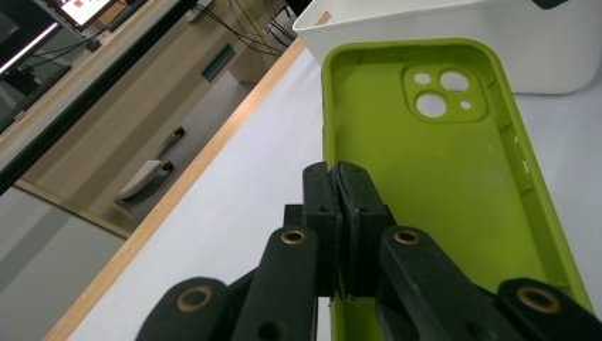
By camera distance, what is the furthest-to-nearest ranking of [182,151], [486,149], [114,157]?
[182,151], [114,157], [486,149]

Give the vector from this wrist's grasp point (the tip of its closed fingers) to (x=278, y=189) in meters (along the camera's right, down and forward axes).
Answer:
(-0.036, 0.015, 0.237)

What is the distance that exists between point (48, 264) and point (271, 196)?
1.337 meters

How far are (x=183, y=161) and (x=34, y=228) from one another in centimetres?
84.4

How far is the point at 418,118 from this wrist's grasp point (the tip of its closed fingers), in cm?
4.4

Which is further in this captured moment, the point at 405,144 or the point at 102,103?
the point at 102,103

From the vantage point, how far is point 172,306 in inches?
2.11

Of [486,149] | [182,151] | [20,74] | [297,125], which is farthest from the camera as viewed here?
[182,151]

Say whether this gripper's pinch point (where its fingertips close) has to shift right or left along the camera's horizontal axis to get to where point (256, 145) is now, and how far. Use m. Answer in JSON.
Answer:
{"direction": "left", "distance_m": 0.073}

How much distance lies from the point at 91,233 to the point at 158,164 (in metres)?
0.656

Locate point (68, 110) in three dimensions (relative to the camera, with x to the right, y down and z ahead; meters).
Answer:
(-0.699, -0.180, 0.916)

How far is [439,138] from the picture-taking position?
0.362ft

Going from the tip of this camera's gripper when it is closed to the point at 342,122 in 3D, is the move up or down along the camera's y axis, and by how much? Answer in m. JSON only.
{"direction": "up", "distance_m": 0.026}

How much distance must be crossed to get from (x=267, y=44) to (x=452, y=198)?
169.4 cm

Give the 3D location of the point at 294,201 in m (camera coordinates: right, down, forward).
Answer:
(-0.008, 0.032, 0.326)

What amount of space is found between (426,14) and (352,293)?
0.238 m

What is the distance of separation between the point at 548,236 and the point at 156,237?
437mm

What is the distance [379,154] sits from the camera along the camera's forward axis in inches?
4.27

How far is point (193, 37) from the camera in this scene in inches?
55.18

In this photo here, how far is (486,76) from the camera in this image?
123mm

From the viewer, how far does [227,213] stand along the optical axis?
1.220ft

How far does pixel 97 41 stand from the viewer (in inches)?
49.56

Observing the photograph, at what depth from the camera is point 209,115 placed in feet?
6.890

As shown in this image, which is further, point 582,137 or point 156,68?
point 156,68

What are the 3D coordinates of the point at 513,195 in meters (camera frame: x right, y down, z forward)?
(0.067, 0.008, 0.097)

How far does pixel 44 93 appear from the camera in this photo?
1286mm

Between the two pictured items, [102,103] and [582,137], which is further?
[102,103]
